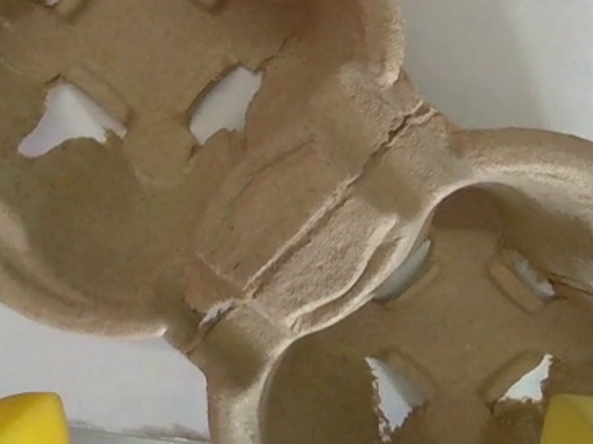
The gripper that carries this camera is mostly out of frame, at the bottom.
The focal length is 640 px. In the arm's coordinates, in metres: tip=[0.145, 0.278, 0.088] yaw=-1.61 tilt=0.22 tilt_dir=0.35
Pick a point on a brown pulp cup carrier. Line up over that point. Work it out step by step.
Brown pulp cup carrier: at (268, 200)
Spot straight below the gripper: (319, 328)
Gap right in the picture ≈ -0.010 m
Gap up in the picture ≈ 0.026 m
Picture right, in the arm's axes = (cos(yaw), sin(yaw)) = (cos(-1.61), sin(-1.61)) = (-0.039, -0.999)
Picture up, in the arm's axes = (-sin(yaw), cos(yaw)) = (0.999, -0.039)
Move = gap right × picture right + gap up × picture up = -0.010 × (-0.039, -0.999) + 0.026 × (0.999, -0.039) = (0.026, 0.009) m
New position = tip + move = (0.145, 0.278) + (0.026, 0.009) = (0.171, 0.287) m
Distance to move = √(0.026² + 0.009²) = 0.028 m
Lined up before the move (within 0.02 m)? 0.028 ≥ 0.02, so no
